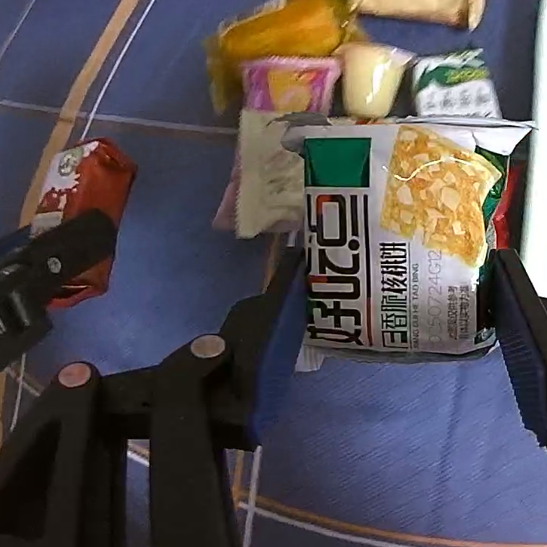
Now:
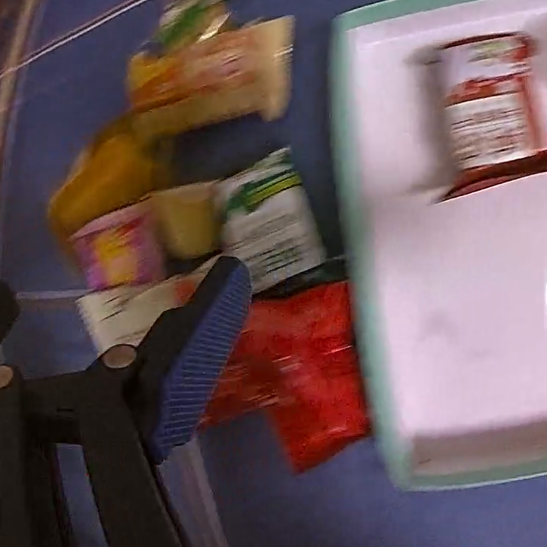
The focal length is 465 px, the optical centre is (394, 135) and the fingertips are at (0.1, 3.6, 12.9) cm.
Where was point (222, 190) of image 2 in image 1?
[420, 64]
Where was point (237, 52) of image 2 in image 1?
out of view
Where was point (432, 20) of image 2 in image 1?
out of view
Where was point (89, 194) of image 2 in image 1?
[273, 34]
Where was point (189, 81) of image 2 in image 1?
out of view
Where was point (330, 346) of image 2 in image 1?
[497, 212]
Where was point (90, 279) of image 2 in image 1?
[253, 100]
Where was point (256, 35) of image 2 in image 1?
out of view
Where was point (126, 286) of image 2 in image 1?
[296, 114]
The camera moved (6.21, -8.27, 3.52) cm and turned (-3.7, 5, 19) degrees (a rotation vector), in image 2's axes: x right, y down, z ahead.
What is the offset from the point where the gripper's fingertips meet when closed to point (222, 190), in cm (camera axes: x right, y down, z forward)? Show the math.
In image 1: (420, 64)
Lens distortion: small
Without the rotation = (420, 64) rotated by (3.7, -5, -19) degrees = (350, 35)
Disparity in y = 35 − 190 = -155 px
Pixels from centre = 35 − 135 = -100 px
Depth = (focal length × move down − pixels from centre × move ahead) ÷ disparity = (465 × (-8.27) − (-100) × 3.52) ÷ (-155) = (-3845.55 − (-352)) ÷ (-155) = -3493.55 ÷ (-155) = 22.5 cm
Right of the camera ≈ -8.8 cm
Down from the camera ≈ 2.8 cm
From the fingertips = (right, down, depth) − fingertips = (-8.8, 2.8, 22.5) − (0.1, 3.6, 12.9) = (-8.9, -0.8, 9.6) cm
If I closed now, would that point be between the fingertips? no
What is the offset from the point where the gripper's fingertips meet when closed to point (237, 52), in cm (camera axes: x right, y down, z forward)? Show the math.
In image 1: out of view, so can't triangulate
Depth by eye ≈ 23.7 cm
Right of the camera ≈ -8.5 cm
Down from the camera ≈ -4.5 cm
From the fingertips = (right, down, depth) − fingertips = (-8.5, -4.5, 23.7) − (0.1, 3.6, 12.9) = (-8.6, -8.1, 10.8) cm
If I closed now, would that point be between the fingertips? no
